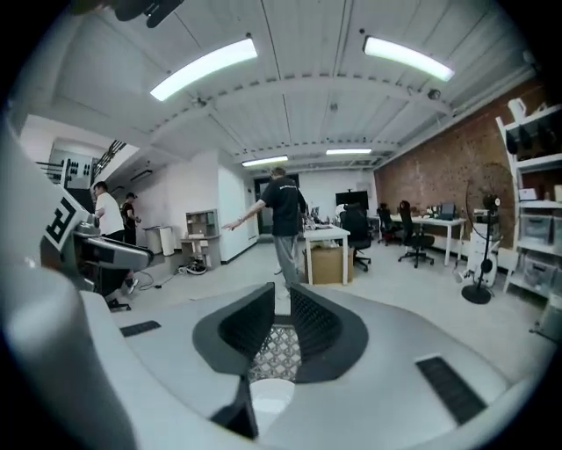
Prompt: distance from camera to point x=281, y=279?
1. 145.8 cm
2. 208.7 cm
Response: 2

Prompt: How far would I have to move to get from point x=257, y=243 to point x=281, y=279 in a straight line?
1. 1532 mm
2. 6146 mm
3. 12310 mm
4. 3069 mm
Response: 4

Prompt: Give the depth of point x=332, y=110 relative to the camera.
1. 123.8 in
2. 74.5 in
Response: 2

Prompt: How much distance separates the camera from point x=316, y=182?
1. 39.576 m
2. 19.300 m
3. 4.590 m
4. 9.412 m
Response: 3

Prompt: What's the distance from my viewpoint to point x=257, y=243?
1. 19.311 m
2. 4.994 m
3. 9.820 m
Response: 2

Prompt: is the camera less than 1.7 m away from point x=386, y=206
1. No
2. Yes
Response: 1

